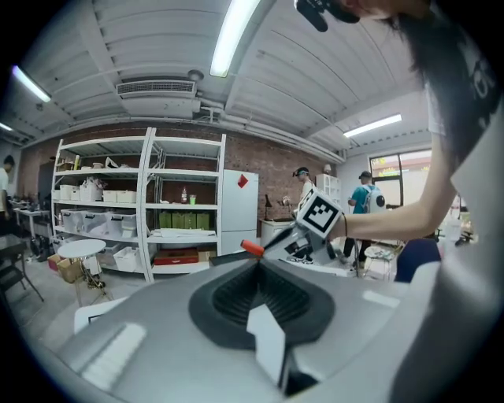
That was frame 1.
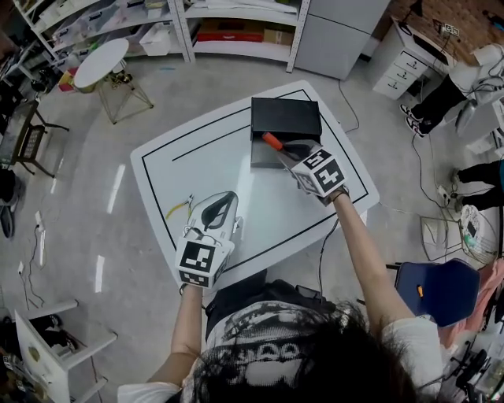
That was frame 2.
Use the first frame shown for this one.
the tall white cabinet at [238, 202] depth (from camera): 5.5 feet
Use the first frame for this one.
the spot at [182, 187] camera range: 6.3 feet
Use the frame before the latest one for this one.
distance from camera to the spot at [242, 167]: 7.8 feet
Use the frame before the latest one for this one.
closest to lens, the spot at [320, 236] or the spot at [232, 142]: the spot at [320, 236]
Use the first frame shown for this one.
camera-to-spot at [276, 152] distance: 8.8 feet
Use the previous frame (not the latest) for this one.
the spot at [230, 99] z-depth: 5.2 feet
